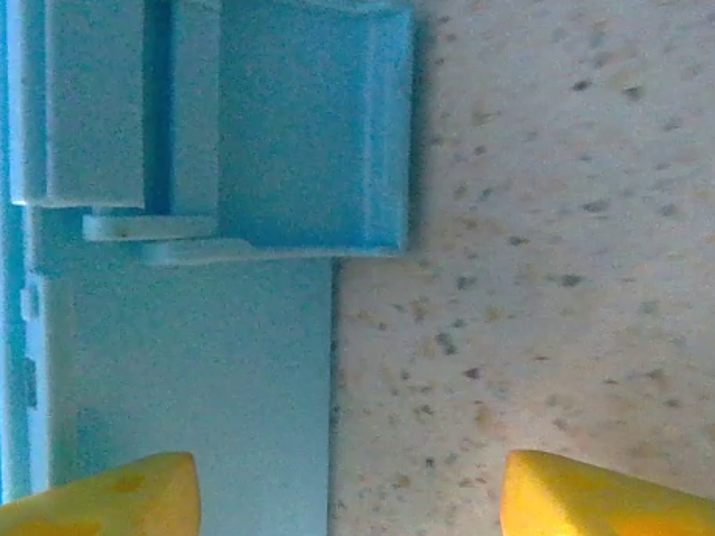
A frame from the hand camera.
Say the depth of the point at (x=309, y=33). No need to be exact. 11 centimetres
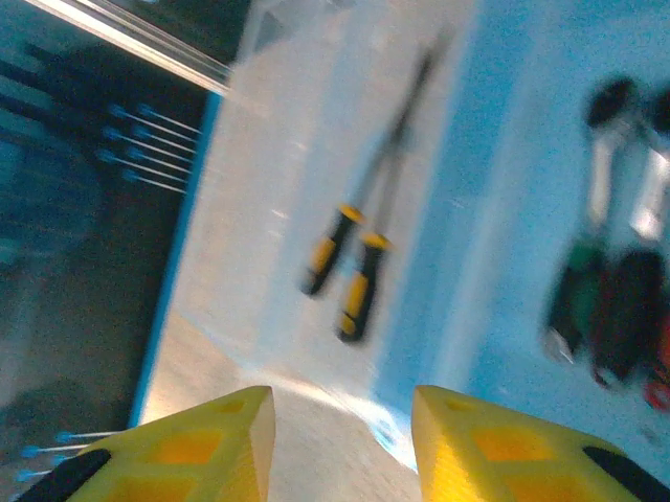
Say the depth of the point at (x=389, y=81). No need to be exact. 37 centimetres
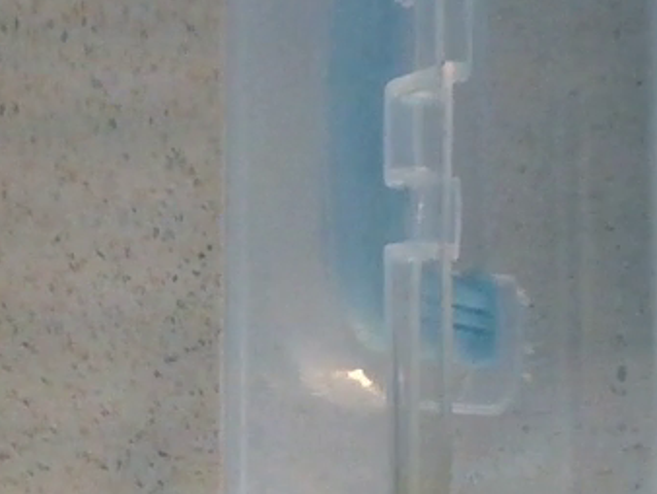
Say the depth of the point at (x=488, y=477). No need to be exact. 28 centimetres
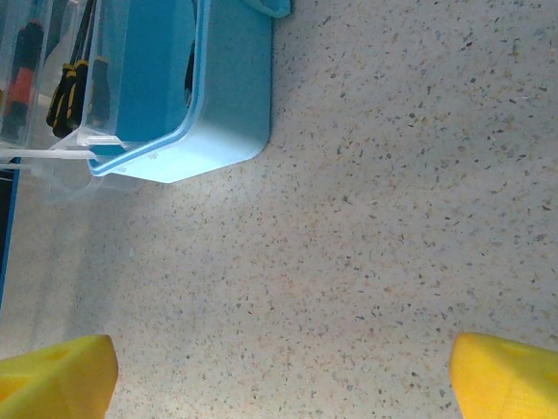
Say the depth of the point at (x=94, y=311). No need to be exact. 42 centimetres
